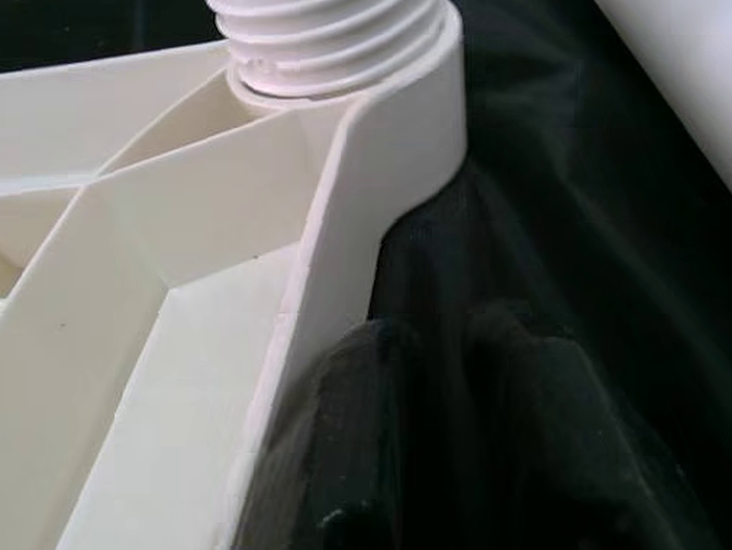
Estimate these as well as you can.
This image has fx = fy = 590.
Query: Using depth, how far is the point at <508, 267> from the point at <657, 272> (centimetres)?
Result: 2.9cm.
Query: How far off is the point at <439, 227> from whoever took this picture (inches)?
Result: 5.5in.
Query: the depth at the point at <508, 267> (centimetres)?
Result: 12.4cm.
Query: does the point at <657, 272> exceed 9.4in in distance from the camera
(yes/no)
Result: No.
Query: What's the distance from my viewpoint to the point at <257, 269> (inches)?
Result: 5.9in.
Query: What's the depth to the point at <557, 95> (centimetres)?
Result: 16.2cm.
